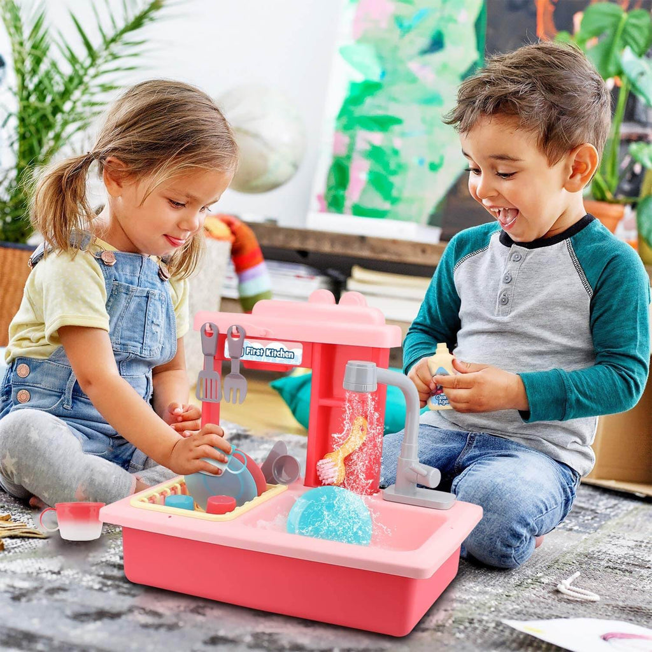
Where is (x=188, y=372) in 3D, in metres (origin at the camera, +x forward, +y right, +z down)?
(1.93, -0.34, 0.11)

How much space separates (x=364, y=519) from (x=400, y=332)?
8.6 inches

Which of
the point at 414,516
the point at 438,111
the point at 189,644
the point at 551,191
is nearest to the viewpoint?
the point at 189,644

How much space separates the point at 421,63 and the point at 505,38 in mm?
238

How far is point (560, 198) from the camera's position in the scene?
1021 millimetres

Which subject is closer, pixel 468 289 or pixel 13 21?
pixel 468 289

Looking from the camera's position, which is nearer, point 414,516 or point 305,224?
point 414,516

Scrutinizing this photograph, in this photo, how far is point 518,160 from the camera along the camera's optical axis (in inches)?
38.3

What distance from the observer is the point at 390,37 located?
226 centimetres

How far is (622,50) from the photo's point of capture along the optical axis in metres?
1.88

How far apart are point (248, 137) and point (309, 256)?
0.46 metres

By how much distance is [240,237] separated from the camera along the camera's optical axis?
6.66 ft

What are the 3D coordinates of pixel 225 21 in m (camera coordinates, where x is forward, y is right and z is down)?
(2.45, -0.31, -0.94)

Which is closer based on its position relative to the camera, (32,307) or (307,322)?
(307,322)

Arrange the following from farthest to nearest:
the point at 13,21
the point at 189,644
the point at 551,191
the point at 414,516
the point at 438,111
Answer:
1. the point at 438,111
2. the point at 13,21
3. the point at 551,191
4. the point at 414,516
5. the point at 189,644

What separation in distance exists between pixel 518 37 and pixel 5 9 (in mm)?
1335

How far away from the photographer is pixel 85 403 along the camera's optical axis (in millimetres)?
1032

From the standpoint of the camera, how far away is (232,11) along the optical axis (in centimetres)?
244

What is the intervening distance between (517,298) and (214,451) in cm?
47

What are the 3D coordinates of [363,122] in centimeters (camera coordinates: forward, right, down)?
(228, 11, -58)

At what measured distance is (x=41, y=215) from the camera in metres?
1.01

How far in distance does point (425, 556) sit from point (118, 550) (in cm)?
36

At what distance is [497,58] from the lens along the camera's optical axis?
1.06m
